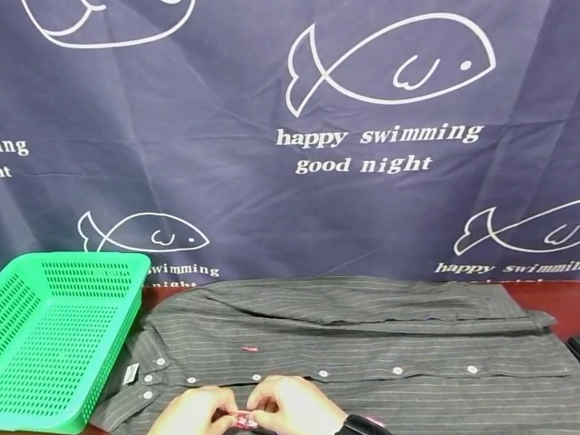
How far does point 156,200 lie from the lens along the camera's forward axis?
639 millimetres

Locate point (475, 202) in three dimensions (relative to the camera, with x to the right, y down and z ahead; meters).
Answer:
(0.266, -0.022, 0.648)

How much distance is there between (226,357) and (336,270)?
25.7cm

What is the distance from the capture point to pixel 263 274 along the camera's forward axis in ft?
2.499

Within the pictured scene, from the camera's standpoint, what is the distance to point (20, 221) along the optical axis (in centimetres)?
66.8

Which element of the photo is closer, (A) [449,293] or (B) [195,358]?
(B) [195,358]

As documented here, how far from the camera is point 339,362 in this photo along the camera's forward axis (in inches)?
24.02

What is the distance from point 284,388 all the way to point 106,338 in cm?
26.0

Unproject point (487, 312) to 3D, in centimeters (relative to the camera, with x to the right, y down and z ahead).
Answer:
(30.1, 16.4, 67.1)

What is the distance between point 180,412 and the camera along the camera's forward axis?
43.1 cm

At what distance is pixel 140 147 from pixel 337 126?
27.2 cm

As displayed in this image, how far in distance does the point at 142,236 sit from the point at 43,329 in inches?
10.02

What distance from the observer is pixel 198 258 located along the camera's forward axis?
720mm

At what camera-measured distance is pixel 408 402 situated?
55.8 centimetres

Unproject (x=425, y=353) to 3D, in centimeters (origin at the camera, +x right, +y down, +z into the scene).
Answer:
(20.0, 22.6, 63.0)

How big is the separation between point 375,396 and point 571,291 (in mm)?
458

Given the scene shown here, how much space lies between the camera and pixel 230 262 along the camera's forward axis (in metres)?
0.733

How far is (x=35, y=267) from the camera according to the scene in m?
0.702

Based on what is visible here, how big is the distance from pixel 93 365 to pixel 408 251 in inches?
20.29
